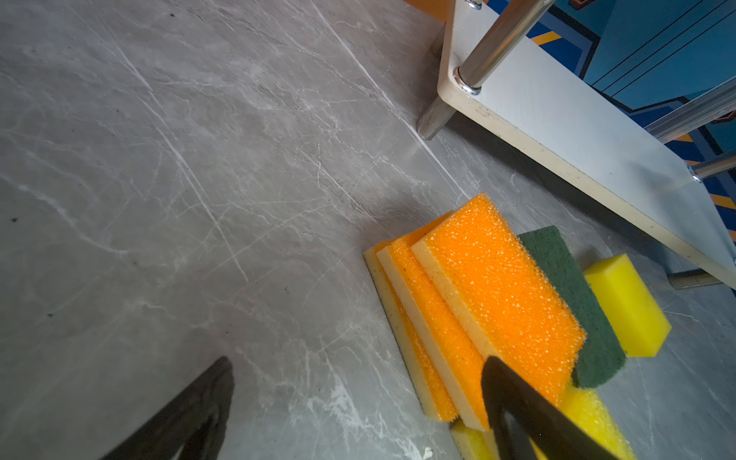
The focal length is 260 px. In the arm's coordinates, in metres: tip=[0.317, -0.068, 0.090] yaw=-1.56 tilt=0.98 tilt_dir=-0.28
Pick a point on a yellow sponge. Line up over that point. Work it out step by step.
Yellow sponge: at (640, 323)
Going straight down, the gripper lands at: (306, 369)
Error right in the image ≈ 0.337 m
Error up in the image ≈ 0.033 m
Image right, in the arm's axes = (cos(yaw), sin(yaw)) = (cos(-1.56), sin(-1.56)) = (0.011, -1.000)
Image up, in the arm's axes = (-sin(yaw), cos(yaw)) = (1.000, 0.011)
Move = error right · image right + error up · image up = 0.337 · (0.011, -1.000) + 0.033 · (1.000, 0.011) = (0.037, -0.337) m
New position = tip + move = (0.317, -0.068) + (0.037, -0.337) = (0.354, -0.405) m
Length of the move = √(0.037² + (-0.337)²) = 0.339 m
Already lined up (within 0.02 m)? 0.339 ≥ 0.02, so no
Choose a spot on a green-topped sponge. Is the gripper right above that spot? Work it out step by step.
Green-topped sponge: at (602, 358)
Going straight down, the gripper lands at: (306, 369)
Error right in the image ≈ 0.209 m
Error up in the image ≈ 0.004 m
Image right, in the arm's axes = (cos(yaw), sin(yaw)) = (cos(-1.56), sin(-1.56)) = (0.011, -1.000)
Image up, in the arm's axes = (-sin(yaw), cos(yaw)) = (1.000, 0.011)
Move = error right · image right + error up · image up = 0.209 · (0.011, -1.000) + 0.004 · (1.000, 0.011) = (0.006, -0.209) m
New position = tip + move = (0.317, -0.068) + (0.006, -0.209) = (0.323, -0.277) m
Length of the move = √(0.006² + (-0.209)²) = 0.209 m
Lined up (within 0.02 m)? 0.209 ≥ 0.02, so no
